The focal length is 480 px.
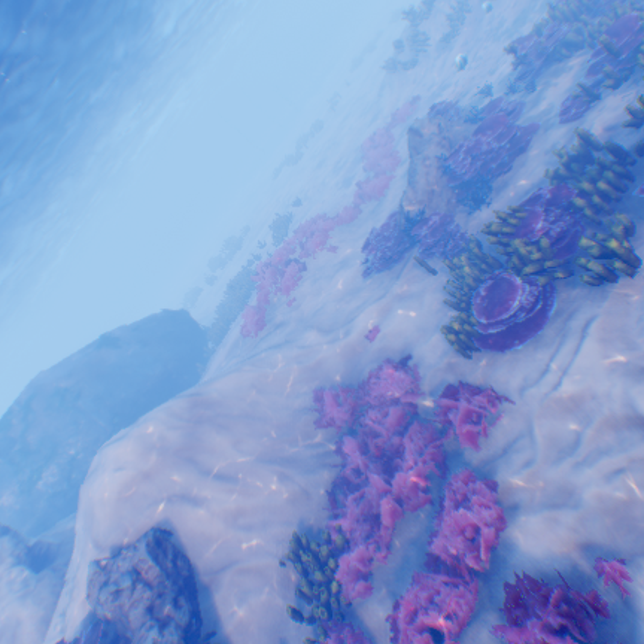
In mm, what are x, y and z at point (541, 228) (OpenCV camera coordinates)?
(4007, -1771, 9082)

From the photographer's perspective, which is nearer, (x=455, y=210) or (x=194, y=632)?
(x=194, y=632)

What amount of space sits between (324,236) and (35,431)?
14.4 m

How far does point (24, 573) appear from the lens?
1234cm

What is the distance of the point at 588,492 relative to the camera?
676cm

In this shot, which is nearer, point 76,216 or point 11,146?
point 11,146

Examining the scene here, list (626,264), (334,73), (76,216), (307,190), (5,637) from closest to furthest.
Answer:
(626,264) < (5,637) < (307,190) < (76,216) < (334,73)

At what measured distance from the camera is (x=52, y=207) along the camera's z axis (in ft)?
106

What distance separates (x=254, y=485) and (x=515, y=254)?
703 centimetres

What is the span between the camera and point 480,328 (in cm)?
942

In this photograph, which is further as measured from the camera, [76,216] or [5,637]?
[76,216]

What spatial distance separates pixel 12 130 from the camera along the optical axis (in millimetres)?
16983

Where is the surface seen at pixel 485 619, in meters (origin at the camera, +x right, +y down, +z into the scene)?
(2.08, 3.83, 6.89)

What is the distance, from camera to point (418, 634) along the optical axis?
7.03 m

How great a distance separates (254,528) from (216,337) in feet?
49.1

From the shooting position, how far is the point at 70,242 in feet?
171

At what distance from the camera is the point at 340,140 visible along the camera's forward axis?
1177 inches

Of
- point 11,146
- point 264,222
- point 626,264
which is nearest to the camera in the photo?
point 626,264

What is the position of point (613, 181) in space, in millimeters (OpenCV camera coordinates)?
(5069, -2525, 8681)

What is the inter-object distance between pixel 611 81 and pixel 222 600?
13326 mm

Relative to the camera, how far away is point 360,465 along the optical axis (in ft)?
33.0

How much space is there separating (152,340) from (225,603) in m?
14.7

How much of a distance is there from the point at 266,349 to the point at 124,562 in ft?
22.8
